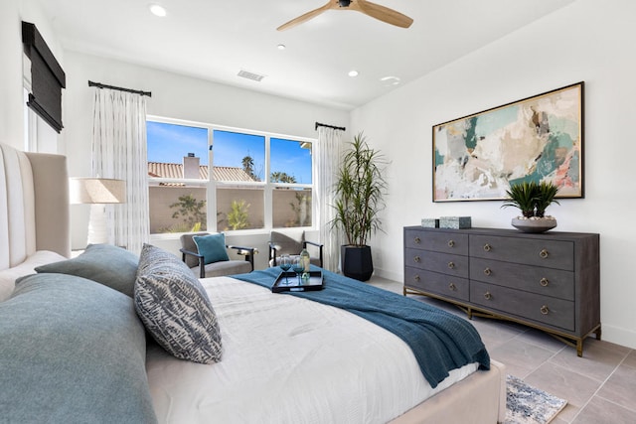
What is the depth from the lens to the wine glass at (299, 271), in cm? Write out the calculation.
Edges: (299, 255), (301, 284)
Physical span across the line of sight: about 21.4 cm
Span in the image = sqrt((301 - 299)^2 + (284 - 255)^2) = 29 px
Focal length: about 290 px
Distance from the camera = focal length * physical span / span in the image = 290 * 21.4 / 29 = 214.0 cm
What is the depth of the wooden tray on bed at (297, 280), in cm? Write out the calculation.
Edges: (273, 283), (323, 280)
Physical span across the line of sight: about 34.3 cm
Span in the image = sqrt((323 - 273)^2 + (283 - 280)^2) = 50 px
Distance from the camera = focal length * physical span / span in the image = 290 * 34.3 / 50 = 198.9 cm
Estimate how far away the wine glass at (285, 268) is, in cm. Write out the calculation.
Edges: (287, 254), (286, 282)
Physical span across the line of sight: about 22.5 cm
Span in the image = sqrt((287 - 286)^2 + (282 - 254)^2) = 28 px
Distance from the camera = focal length * physical span / span in the image = 290 * 22.5 / 28 = 233.0 cm
